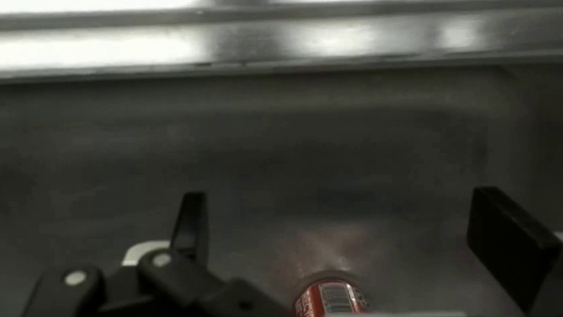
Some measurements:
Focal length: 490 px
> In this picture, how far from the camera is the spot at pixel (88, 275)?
about 10.5 centimetres
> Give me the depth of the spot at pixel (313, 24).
about 17.0 centimetres
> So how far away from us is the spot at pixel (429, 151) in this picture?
about 31.9 centimetres
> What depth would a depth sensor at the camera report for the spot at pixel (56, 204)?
about 30.3 centimetres
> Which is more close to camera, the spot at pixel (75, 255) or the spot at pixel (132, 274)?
the spot at pixel (132, 274)
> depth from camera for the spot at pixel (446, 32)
about 17.6 centimetres
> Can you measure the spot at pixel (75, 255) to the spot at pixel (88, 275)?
about 23.3 centimetres
